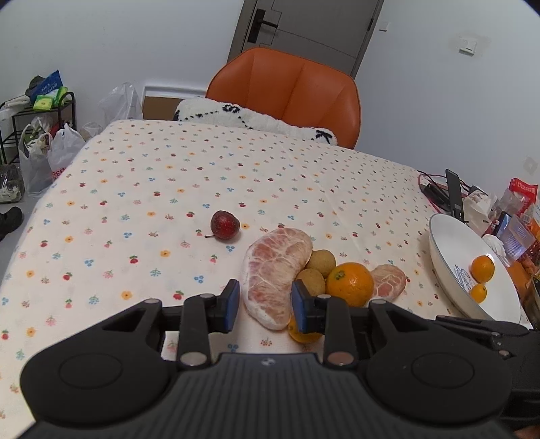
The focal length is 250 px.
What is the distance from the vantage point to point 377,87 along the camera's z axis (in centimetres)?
130.1

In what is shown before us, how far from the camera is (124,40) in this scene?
3.290ft

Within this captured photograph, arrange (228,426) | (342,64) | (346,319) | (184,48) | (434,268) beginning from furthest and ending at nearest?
1. (342,64)
2. (184,48)
3. (434,268)
4. (346,319)
5. (228,426)

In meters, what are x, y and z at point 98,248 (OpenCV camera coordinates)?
(-0.134, 0.017, 0.167)

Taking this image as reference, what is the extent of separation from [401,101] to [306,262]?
1384 millimetres

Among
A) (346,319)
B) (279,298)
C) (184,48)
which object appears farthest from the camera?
(184,48)

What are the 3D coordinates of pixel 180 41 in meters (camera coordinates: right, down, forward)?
(-0.519, -1.096, 1.130)

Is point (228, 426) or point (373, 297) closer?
point (228, 426)

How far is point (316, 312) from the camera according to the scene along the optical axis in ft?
0.36

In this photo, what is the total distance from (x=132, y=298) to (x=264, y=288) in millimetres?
92

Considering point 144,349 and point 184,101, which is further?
point 184,101

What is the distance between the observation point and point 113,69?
3.628 feet

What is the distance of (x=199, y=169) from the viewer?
0.29 m

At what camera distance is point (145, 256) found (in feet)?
0.58

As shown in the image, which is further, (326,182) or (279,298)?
(326,182)

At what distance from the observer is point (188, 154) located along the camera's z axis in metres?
0.31

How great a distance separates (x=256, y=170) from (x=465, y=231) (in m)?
0.34

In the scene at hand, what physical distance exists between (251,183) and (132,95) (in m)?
1.28

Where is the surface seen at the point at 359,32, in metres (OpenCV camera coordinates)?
(0.627, -1.324, 1.258)

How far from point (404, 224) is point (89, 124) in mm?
1666

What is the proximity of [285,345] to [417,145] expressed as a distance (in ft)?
4.18

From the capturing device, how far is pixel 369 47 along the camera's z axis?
1.31m

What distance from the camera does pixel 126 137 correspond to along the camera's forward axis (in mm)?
306
